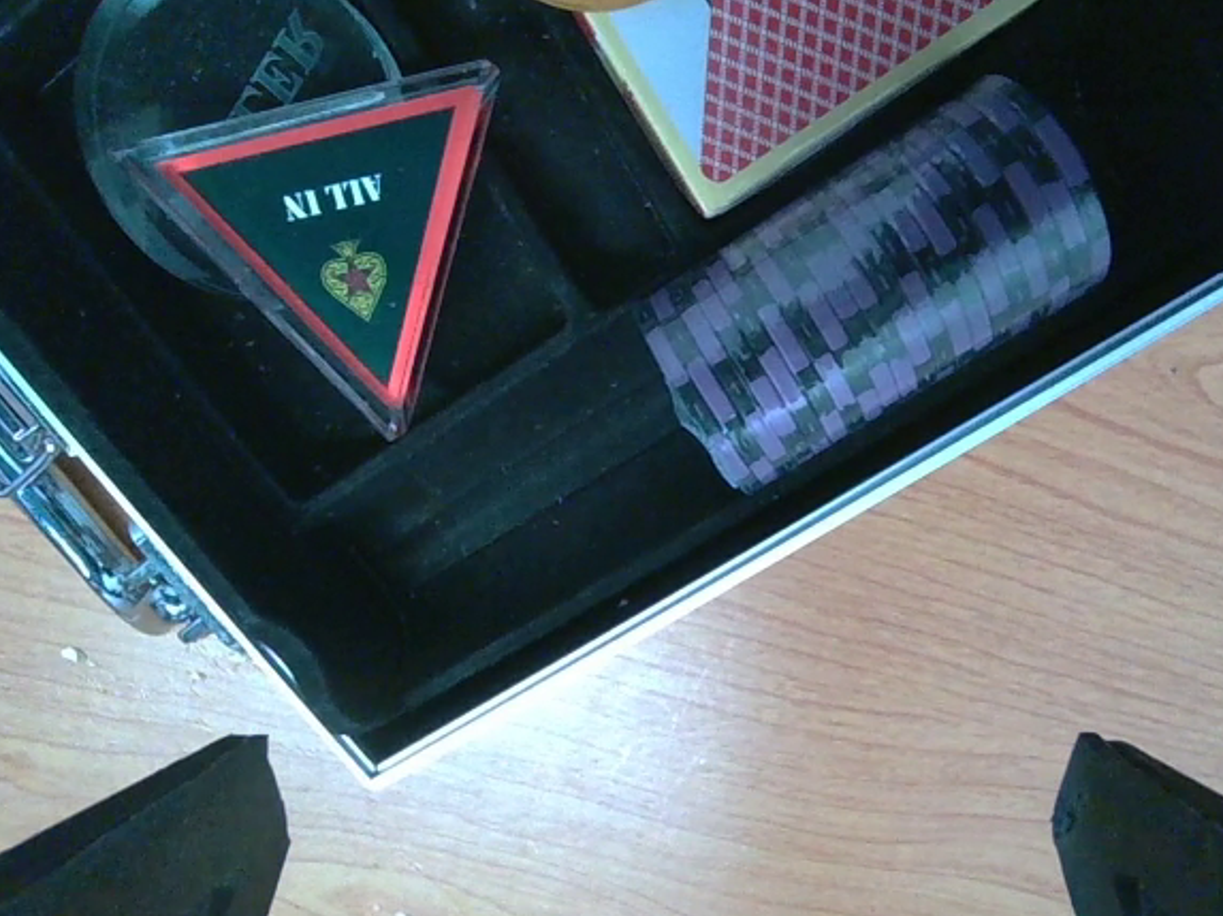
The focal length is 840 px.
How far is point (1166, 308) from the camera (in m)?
0.138
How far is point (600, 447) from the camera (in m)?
0.175
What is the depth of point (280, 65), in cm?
15.1
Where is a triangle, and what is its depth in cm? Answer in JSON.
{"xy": [327, 210], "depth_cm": 15.2}
